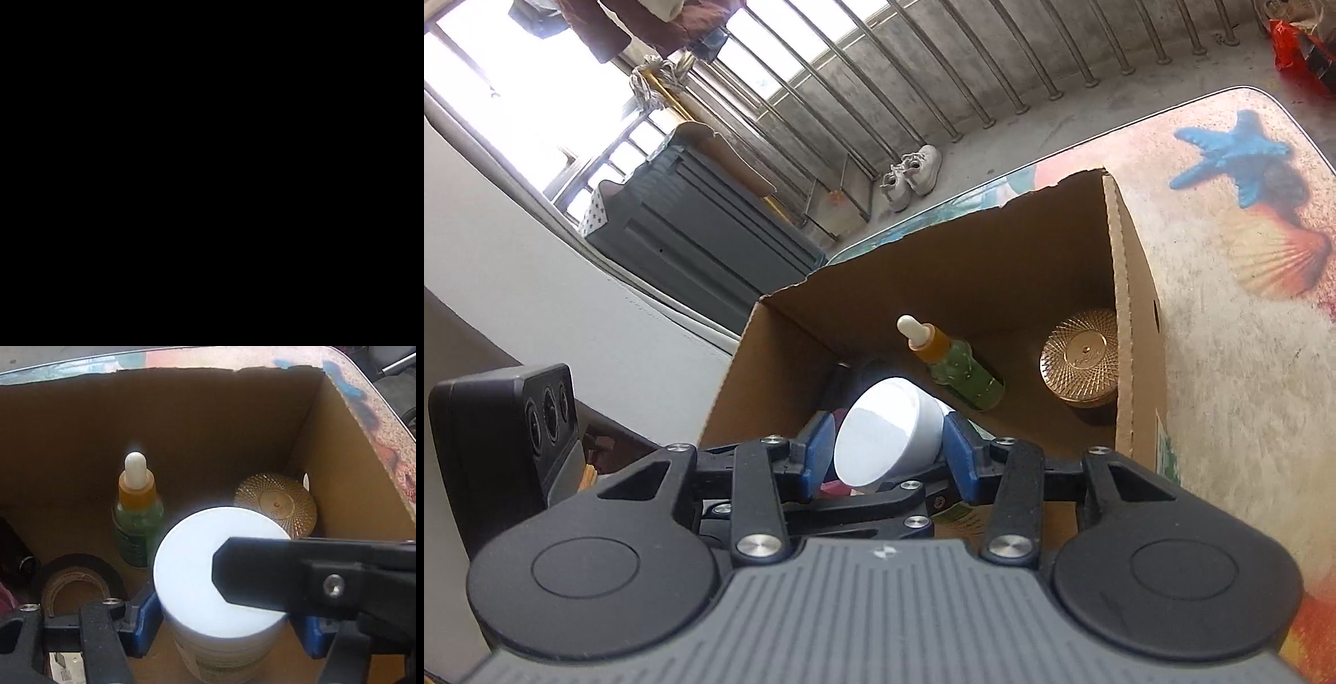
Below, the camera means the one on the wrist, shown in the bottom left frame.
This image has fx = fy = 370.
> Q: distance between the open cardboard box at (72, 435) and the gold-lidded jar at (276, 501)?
Roughly 0.137 m.
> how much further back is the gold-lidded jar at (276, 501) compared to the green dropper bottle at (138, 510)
Roughly 0.037 m.
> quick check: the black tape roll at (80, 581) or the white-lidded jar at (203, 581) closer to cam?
The white-lidded jar.
